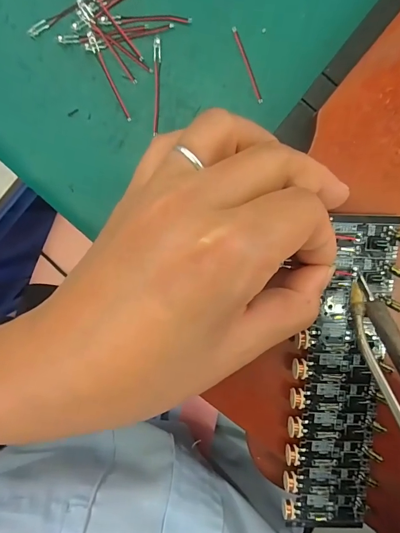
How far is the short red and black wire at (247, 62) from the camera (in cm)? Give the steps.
Edges: (233, 26), (261, 103)
Real size ≈ 4.3 cm
Size in pixels = √((261 − 233)² + (103 − 26)²) = 82 px
Focal length ≈ 370 px
Depth = focal length × real size ÷ size in pixels = 370 × 4.3 ÷ 82 = 19.4 cm
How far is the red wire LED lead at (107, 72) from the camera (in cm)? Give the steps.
Edges: (90, 31), (130, 121)
Real size ≈ 5.3 cm
Size in pixels = √((130 − 90)² + (121 − 31)²) = 98 px
Depth = focal length × real size ÷ size in pixels = 370 × 5.3 ÷ 98 = 20.0 cm
